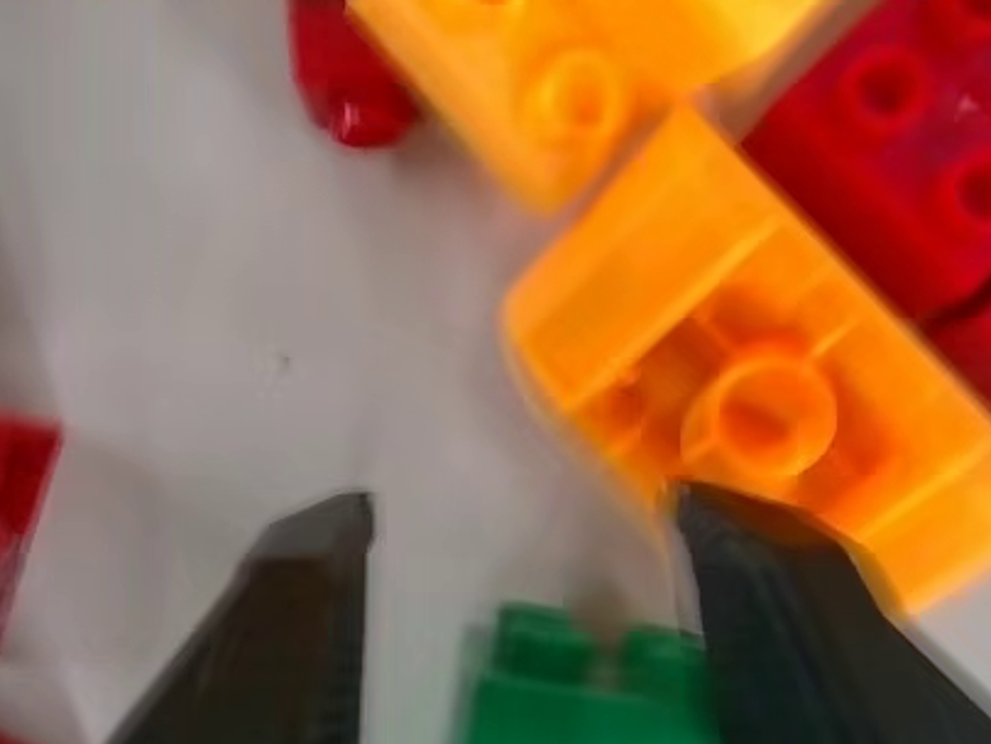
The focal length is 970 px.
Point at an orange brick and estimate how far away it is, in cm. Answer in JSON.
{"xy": [688, 326], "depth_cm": 10.2}
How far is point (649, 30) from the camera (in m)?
0.094
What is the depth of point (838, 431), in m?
0.101
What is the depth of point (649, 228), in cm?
9.9
